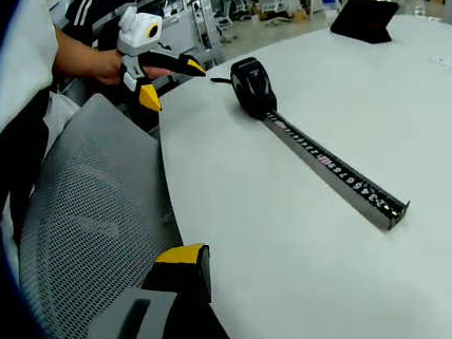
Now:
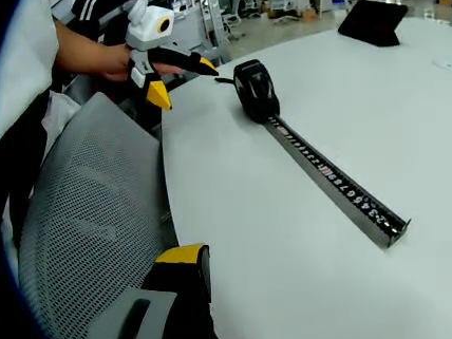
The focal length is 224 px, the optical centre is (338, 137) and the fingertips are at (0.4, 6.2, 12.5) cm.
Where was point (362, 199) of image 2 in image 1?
[362, 184]
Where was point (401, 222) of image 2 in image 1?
[401, 205]
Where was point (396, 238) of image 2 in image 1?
[396, 220]
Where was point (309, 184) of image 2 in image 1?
[309, 174]
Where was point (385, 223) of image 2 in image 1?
[385, 206]
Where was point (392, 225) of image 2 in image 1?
[392, 208]
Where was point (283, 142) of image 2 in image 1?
[282, 135]
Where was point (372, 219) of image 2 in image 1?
[372, 203]
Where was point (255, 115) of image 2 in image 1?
[253, 111]
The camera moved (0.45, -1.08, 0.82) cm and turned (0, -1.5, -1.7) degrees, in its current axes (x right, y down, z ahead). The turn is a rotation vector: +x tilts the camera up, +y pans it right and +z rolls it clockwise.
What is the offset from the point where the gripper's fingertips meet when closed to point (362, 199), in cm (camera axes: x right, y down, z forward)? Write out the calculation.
Same point in image 1: (362, 184)
Lens distortion: small
Without the rotation = (362, 184) rotated by (0, 1.5, 1.7) degrees = (367, 185)
Parallax in y = 185 - 199 = -14 px
Pixels from centre = 185 - 137 = 48 px
Depth = (focal length · move down - pixels from centre · move ahead) / parallax = (224 · (-1.08) - 48 · 0.82) / (-14) = (-241.92 - 39.36) / (-14) = -281.28 / (-14) = 20.1 cm
Right of the camera ≈ 2.3 cm
Down from the camera ≈ 5.7 cm
Offset = (right, down, depth) - fingertips = (2.3, 5.7, 20.1) - (0.4, 6.2, 12.5) = (1.9, -0.5, 7.6) cm
Between the fingers? no
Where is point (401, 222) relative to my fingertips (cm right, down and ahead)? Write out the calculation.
Same point in image 1: (401, 205)
Lens distortion: too large to triangulate
Estimated depth ≈ 17.8 cm
Right of the camera ≈ 5.5 cm
Down from the camera ≈ 7.3 cm
Offset = (right, down, depth) - fingertips = (5.5, 7.3, 17.8) - (0.4, 6.2, 12.5) = (5.1, 1.1, 5.3) cm
Between the fingers? no
